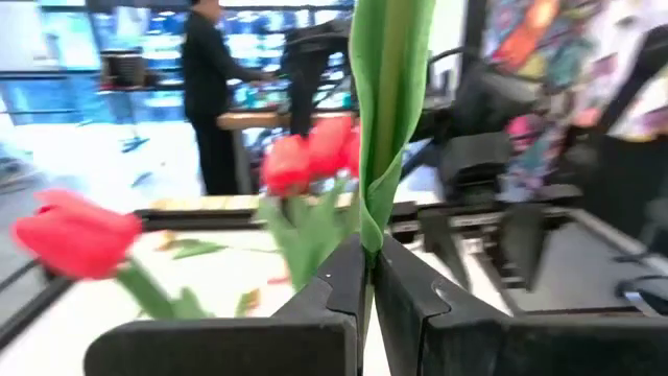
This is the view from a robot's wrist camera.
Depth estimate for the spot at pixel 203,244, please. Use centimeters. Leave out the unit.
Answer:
67
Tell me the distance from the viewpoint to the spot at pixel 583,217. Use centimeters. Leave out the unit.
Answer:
240
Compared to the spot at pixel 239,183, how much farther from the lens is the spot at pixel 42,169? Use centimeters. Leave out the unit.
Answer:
123
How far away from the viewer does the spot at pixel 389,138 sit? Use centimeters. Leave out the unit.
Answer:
10
